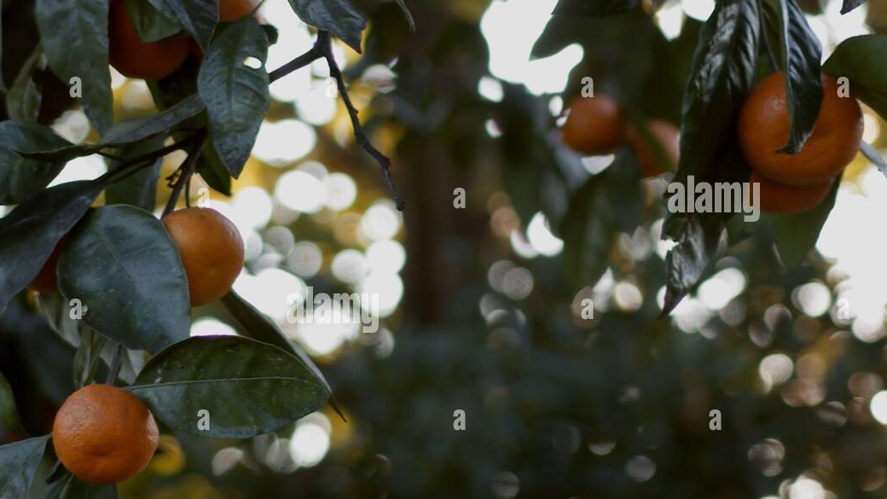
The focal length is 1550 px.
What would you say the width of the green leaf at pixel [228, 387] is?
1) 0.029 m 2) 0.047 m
2
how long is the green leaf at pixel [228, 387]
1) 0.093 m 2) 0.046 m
1
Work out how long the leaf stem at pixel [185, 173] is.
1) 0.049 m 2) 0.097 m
1
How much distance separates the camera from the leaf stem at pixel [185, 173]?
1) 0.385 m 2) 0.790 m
2
